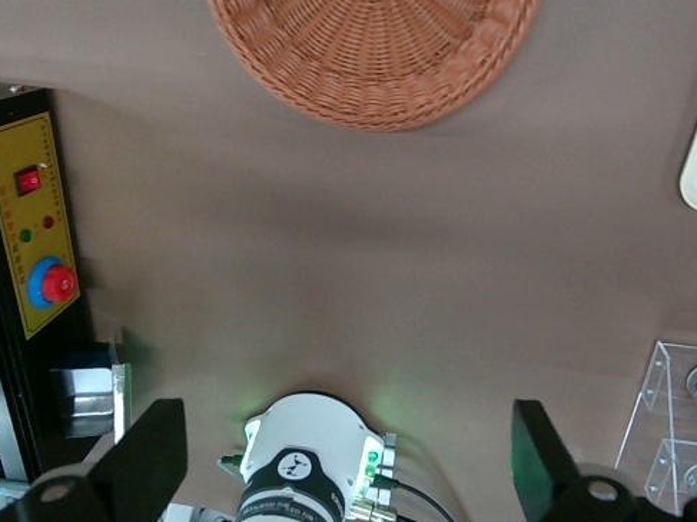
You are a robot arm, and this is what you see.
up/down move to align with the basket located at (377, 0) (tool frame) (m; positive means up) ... 0.206
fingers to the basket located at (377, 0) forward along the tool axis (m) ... 0.396
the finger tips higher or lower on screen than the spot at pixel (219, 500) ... higher
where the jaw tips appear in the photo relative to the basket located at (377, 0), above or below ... below
